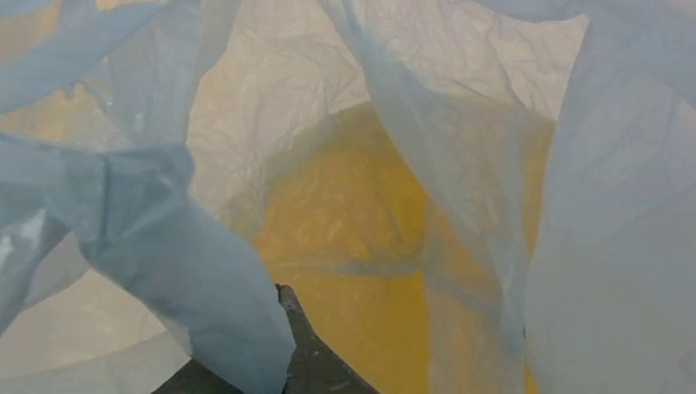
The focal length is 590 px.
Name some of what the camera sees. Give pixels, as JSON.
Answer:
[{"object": "film", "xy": [227, 301]}]

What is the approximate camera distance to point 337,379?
0.284ft

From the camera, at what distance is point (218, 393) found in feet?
0.257

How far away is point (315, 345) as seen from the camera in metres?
0.101

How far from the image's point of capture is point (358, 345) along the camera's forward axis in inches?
7.05
